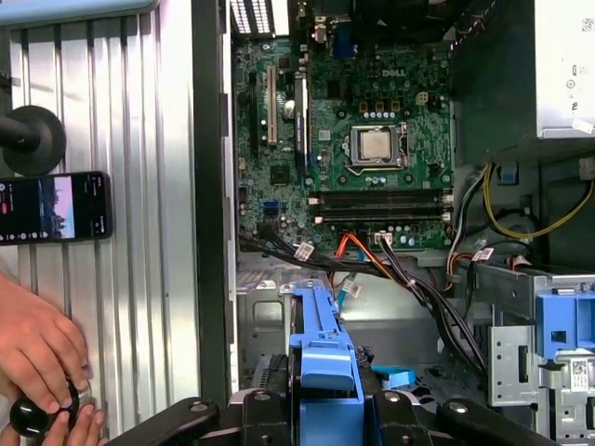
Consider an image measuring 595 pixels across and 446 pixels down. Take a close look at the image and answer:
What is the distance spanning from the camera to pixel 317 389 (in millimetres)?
122

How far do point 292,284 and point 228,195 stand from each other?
0.088 metres

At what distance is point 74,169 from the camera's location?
436 mm

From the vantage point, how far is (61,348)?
406 mm

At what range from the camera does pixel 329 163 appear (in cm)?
41.8

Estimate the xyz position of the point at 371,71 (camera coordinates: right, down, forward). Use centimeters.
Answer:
(8.4, -17.8, 41.7)

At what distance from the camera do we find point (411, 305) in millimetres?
437

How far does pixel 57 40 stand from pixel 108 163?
6.35 inches

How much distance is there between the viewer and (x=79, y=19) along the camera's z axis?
41.8cm

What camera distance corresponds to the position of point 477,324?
0.421 m

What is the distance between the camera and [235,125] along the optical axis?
16.33 inches

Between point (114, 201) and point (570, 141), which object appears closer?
point (570, 141)

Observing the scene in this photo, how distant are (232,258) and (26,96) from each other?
0.373 metres

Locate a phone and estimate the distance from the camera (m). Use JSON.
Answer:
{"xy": [56, 207], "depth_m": 0.425}

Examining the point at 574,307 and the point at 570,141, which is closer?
the point at 574,307

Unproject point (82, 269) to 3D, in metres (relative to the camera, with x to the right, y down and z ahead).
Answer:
(-0.259, 0.051, 0.438)

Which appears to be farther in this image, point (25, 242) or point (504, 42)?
point (25, 242)

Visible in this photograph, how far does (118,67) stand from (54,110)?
0.093m
